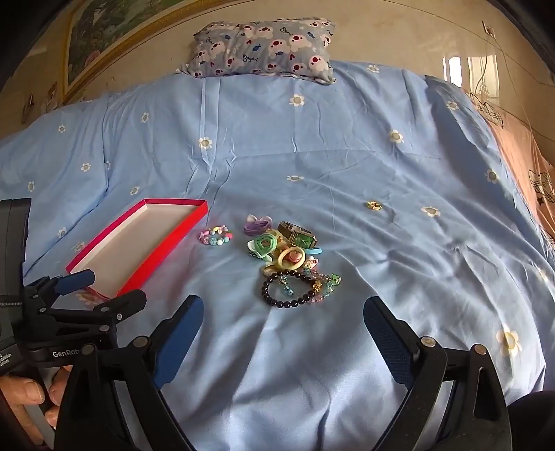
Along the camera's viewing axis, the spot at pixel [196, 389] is 14.6 centimetres out.
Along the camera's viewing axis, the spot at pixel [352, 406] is 12.4 centimetres out.
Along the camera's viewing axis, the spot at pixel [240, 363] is 16.6 centimetres out.
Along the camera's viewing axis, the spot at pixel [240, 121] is 60.6 centimetres out.
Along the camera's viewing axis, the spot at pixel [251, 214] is 41.1 centimetres out.
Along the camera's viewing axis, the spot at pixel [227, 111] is 59.8 centimetres out.
